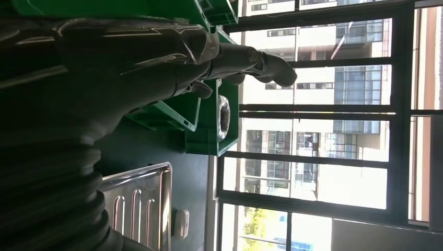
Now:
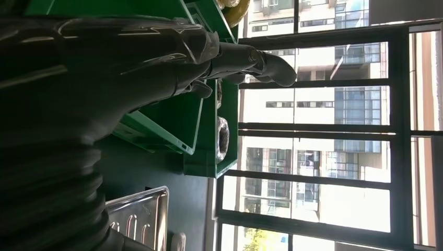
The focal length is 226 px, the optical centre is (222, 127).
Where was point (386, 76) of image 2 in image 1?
[388, 55]
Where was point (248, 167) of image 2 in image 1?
[248, 149]
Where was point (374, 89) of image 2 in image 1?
[375, 70]
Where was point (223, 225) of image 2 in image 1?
[224, 205]
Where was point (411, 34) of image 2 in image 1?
[416, 10]
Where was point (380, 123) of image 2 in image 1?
[380, 103]
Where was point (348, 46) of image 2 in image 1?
[350, 24]
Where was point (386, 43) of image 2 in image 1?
[390, 20]
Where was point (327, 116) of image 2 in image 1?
[327, 97]
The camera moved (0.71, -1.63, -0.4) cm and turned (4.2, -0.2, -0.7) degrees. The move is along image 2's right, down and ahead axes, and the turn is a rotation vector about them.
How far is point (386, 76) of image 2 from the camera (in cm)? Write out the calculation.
Same point in image 1: (388, 55)
Lens distortion: small
With the camera's turn undone = (388, 55) rotated by (-4.2, 0.2, 0.7) degrees = (387, 75)
Disparity in x = 387 - 386 = 1 px, too small to triangulate
Depth: about 264.5 cm
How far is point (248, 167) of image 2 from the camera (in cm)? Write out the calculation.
Same point in image 1: (248, 149)
Lens distortion: small
With the camera's turn undone = (248, 149) rotated by (-4.2, 0.2, 0.7) degrees = (249, 166)
Disparity in x = 249 - 248 = 1 px, too small to triangulate
Depth: about 330.9 cm
